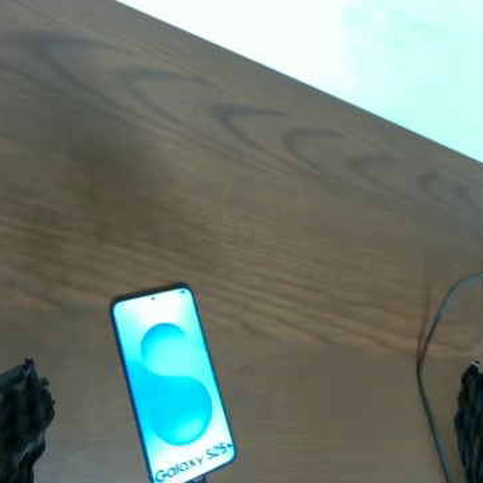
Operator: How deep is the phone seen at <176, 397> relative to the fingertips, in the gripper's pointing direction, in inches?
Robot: 7.9 in.
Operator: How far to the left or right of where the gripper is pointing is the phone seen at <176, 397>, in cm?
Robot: 6.9 cm to the left.
